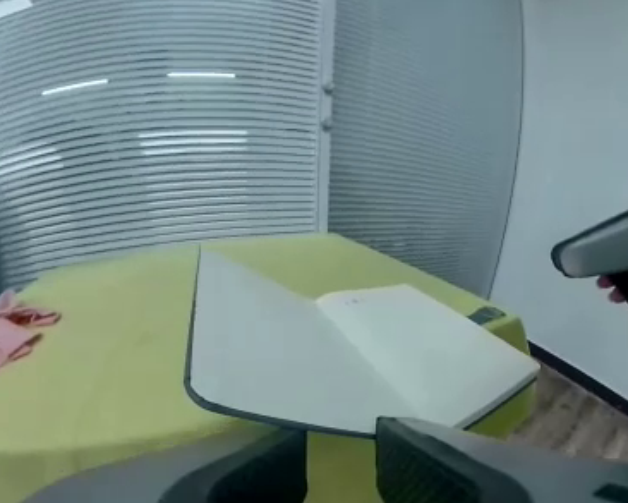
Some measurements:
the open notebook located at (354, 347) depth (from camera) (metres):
0.201
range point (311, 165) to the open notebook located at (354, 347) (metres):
0.638
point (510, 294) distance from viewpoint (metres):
1.254
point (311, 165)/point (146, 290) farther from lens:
point (311, 165)
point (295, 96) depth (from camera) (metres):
0.683
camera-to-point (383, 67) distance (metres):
0.756
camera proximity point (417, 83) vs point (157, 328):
point (157, 328)
